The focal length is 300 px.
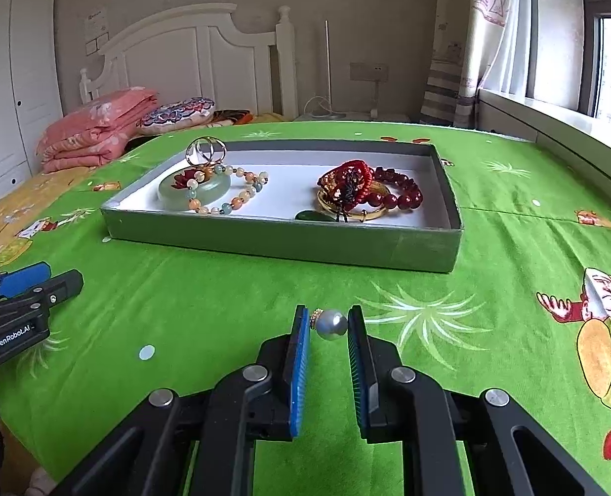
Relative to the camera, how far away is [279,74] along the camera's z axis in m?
1.306

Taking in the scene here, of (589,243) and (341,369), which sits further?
(589,243)

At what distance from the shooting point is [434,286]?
172mm

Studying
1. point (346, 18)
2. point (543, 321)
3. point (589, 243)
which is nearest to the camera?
point (543, 321)

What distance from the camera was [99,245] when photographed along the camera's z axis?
24.7 centimetres

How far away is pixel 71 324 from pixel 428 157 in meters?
0.357

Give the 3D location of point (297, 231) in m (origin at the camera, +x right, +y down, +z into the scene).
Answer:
(-0.005, -0.010, 0.187)

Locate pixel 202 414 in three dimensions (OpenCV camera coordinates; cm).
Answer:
(-2.6, 4.1, 6.4)

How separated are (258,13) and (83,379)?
1.586 metres

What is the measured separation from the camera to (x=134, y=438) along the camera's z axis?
5.0cm

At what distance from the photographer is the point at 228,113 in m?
1.284

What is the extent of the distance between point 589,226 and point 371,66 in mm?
1297

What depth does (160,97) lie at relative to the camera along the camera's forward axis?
57.97 inches

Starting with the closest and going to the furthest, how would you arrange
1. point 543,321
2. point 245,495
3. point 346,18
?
point 245,495 < point 543,321 < point 346,18

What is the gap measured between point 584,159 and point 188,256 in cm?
53.2

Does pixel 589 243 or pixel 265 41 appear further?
pixel 265 41

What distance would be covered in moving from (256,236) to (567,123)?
52.7cm

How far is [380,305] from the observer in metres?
0.165

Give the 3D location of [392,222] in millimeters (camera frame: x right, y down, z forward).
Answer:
(67, -20, 228)

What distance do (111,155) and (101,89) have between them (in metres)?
0.833

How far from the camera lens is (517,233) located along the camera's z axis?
8.06 inches

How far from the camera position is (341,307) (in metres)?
0.167

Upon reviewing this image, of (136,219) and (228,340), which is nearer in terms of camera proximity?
(228,340)
